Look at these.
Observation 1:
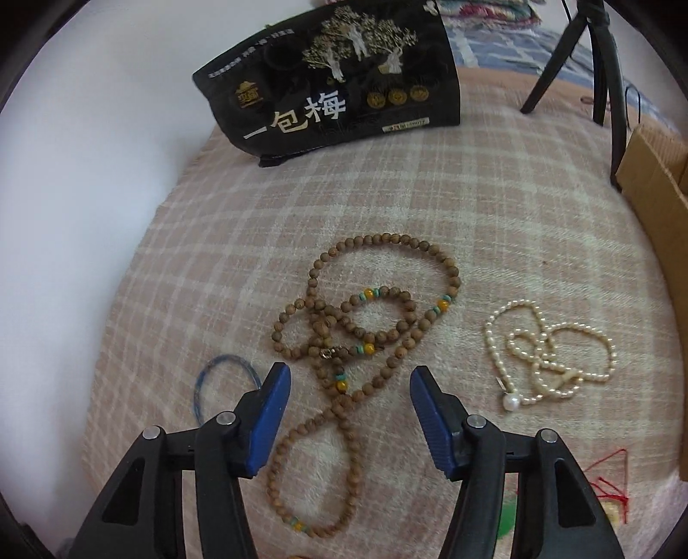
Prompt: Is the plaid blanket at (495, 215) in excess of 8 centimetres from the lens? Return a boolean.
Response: true

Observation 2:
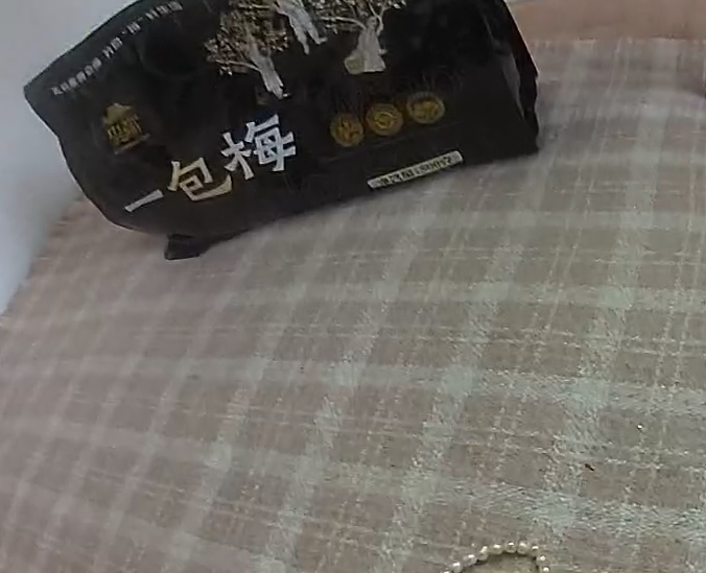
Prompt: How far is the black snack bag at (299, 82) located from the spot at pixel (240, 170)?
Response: 5.9 centimetres

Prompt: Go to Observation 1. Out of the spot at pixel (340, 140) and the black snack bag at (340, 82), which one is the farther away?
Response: the spot at pixel (340, 140)

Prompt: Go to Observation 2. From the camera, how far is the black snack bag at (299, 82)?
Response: 28.9 centimetres

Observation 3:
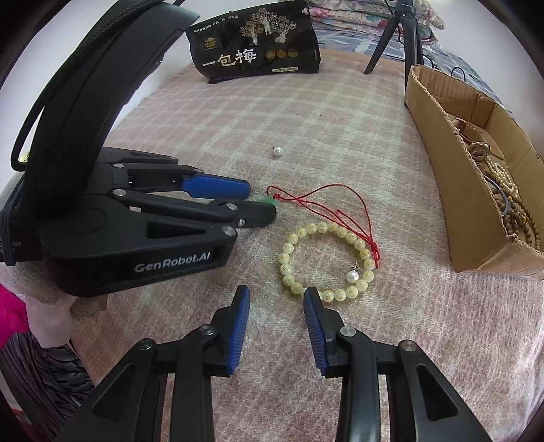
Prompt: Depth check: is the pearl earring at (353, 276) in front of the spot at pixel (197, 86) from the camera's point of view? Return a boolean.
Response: true

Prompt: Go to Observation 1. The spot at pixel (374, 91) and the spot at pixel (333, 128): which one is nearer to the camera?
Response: the spot at pixel (374, 91)

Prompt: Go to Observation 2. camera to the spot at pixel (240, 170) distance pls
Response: 32.6 centimetres

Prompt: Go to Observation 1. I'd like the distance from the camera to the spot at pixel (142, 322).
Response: 23.3 centimetres

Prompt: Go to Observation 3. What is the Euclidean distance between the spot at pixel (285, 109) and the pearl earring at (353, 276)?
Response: 20.9 centimetres

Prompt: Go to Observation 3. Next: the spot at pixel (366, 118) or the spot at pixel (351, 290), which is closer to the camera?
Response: the spot at pixel (351, 290)

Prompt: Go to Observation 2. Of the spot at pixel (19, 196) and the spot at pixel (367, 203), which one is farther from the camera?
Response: the spot at pixel (19, 196)

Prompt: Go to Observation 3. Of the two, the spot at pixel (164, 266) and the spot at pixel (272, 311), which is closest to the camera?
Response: the spot at pixel (164, 266)

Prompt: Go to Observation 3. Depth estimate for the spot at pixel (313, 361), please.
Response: 10.9 centimetres

